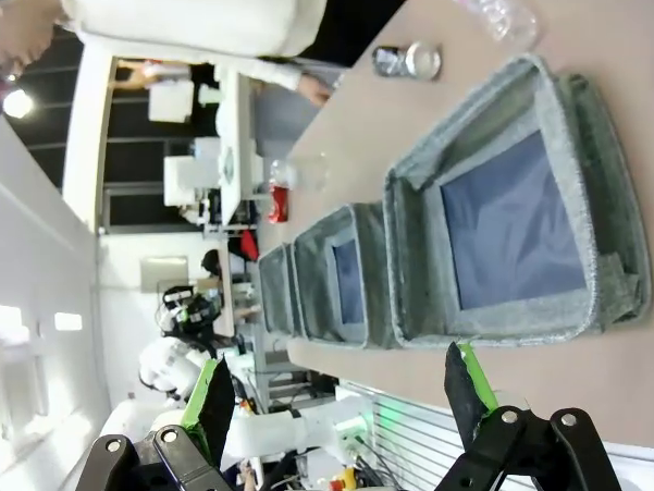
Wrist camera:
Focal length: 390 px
* **est. distance the spot at 433,285 to the spot at 636,122 (inches):** 12.4
* **farther from viewpoint the spot at 331,365 vs the spot at 621,354:** spot at 331,365
* **the spot at 4,144 camera depth (inches):** 88.4
* **estimated depth of the spot at 433,285 (inches):** 19.4
* **camera-to-spot at 615,5 distance (inches):** 9.1
* **measured depth of the spot at 256,331 (inches):** 97.2
* **depth of the spot at 636,122 (inches):** 9.5
